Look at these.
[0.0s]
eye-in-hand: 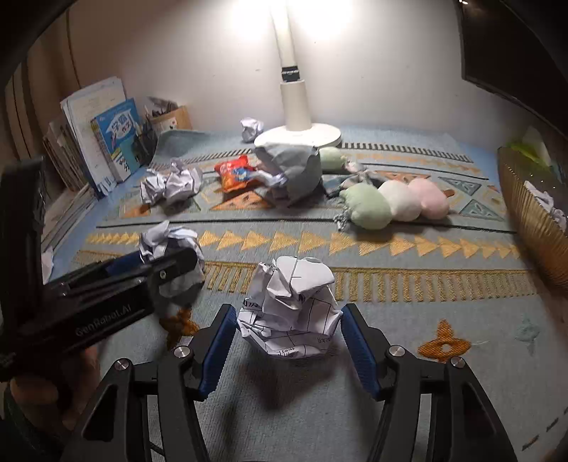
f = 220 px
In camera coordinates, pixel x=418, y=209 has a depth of 168 millimetres.
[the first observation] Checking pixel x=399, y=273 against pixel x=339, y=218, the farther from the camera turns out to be pixel x=339, y=218.
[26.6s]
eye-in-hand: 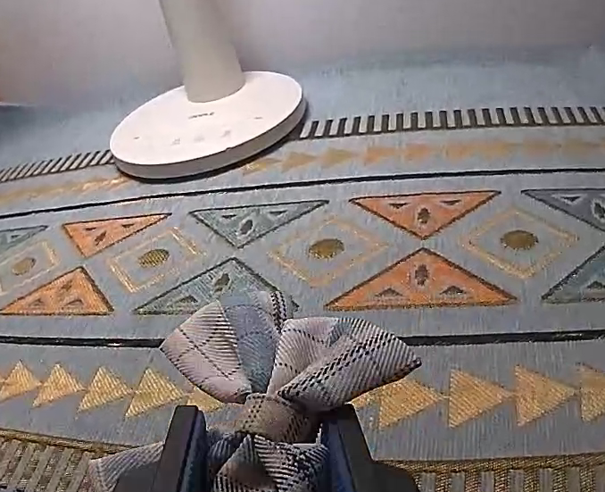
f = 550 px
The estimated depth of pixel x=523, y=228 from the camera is 262 millimetres.
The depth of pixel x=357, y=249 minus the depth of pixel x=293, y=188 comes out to -55 millimetres.
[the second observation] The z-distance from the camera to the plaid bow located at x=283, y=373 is 120 millimetres.
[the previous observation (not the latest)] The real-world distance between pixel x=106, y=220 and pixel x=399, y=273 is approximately 458 millimetres.
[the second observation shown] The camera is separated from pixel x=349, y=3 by 426 millimetres.
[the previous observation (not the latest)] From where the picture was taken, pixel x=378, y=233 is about 183 millimetres away.
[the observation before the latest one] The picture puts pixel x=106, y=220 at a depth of 305 millimetres.
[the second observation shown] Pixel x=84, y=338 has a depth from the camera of 256 millimetres.
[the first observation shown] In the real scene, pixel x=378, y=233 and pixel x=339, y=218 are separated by 41 millimetres, point to point.
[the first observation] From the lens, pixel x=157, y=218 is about 262 millimetres away.
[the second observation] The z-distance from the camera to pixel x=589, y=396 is 181 millimetres.
